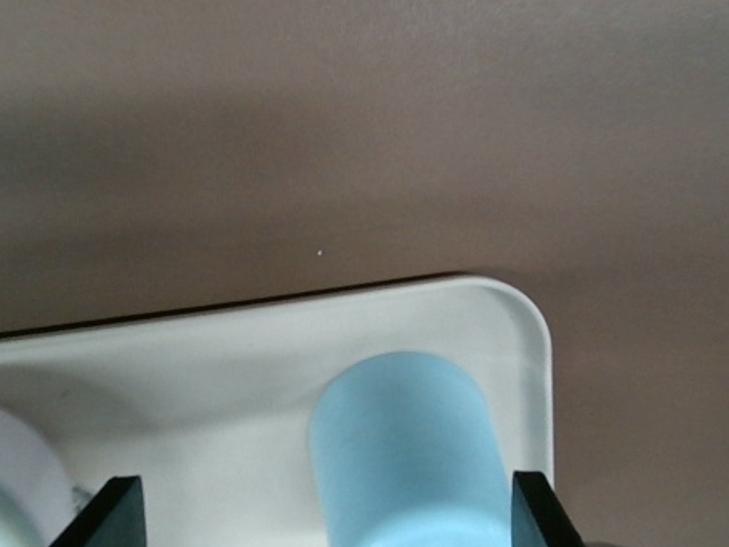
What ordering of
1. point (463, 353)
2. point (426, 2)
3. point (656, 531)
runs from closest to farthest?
point (426, 2) → point (463, 353) → point (656, 531)

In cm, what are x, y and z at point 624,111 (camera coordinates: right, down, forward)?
(9.6, -6.0, 22.5)

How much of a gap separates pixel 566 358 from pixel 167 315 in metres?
0.161

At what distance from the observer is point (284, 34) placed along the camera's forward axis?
206 mm

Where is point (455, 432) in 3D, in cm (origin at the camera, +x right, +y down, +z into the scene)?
(3.1, 5.3, 21.0)

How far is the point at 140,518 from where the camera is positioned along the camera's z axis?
0.152m

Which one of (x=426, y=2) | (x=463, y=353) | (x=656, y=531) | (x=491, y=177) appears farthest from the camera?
(x=656, y=531)

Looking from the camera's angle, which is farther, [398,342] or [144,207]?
[398,342]

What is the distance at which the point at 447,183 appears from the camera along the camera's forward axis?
228 millimetres

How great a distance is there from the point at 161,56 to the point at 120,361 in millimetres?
113

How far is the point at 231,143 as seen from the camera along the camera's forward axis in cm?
21.6

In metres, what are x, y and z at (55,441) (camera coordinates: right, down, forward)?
(-0.121, 0.066, 0.245)

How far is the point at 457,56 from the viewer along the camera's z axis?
0.701 feet

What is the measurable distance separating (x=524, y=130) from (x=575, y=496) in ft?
0.545

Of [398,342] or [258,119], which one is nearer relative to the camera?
[258,119]

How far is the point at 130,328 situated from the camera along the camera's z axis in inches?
9.17

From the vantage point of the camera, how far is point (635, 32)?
217mm

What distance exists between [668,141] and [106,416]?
24.0 cm

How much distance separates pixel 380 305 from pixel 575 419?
102 millimetres

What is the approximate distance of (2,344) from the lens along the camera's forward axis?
230mm

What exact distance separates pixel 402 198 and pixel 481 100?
0.045 m

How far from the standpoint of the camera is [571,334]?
0.832ft
